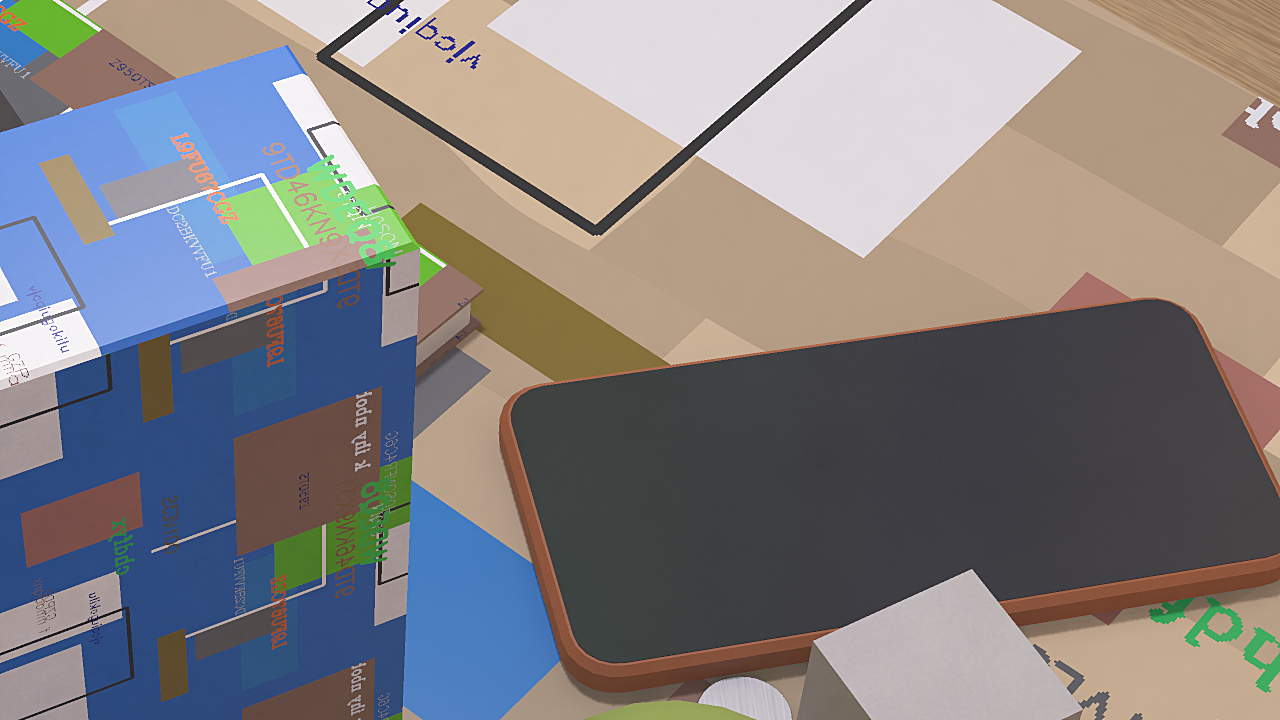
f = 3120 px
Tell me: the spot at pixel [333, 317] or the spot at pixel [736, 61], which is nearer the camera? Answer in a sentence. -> The nearer to the camera, of the spot at pixel [333, 317] and the spot at pixel [736, 61], is the spot at pixel [333, 317].
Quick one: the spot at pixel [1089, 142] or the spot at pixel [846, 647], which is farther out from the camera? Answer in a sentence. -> In terms of distance to the camera, between the spot at pixel [846, 647] and the spot at pixel [1089, 142] the larger belongs to the spot at pixel [1089, 142].
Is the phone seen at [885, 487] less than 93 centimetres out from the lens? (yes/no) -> Yes
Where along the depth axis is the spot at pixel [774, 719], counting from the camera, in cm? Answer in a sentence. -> The spot at pixel [774, 719] is at a depth of 57.2 centimetres.
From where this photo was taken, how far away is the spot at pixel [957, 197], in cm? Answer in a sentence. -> The z-distance from the camera to the spot at pixel [957, 197] is 66.5 centimetres.
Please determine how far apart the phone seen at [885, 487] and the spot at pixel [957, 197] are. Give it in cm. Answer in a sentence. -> Measured in 3D, the distance from the phone seen at [885, 487] to the spot at pixel [957, 197] is 9.0 centimetres.
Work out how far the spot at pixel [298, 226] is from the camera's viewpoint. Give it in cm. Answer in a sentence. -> The spot at pixel [298, 226] appears at a camera distance of 39.0 centimetres.
